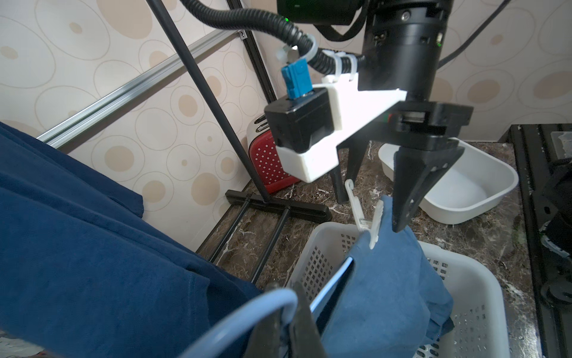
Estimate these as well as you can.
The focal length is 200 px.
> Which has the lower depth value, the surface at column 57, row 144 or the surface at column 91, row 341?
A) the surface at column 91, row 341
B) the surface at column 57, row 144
A
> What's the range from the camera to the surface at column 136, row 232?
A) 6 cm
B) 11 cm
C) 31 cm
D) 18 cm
D
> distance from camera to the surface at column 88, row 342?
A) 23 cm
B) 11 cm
B
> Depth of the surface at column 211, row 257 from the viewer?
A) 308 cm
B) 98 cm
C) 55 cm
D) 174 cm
C
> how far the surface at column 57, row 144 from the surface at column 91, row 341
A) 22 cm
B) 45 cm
B
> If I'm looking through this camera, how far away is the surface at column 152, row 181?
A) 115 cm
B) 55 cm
B
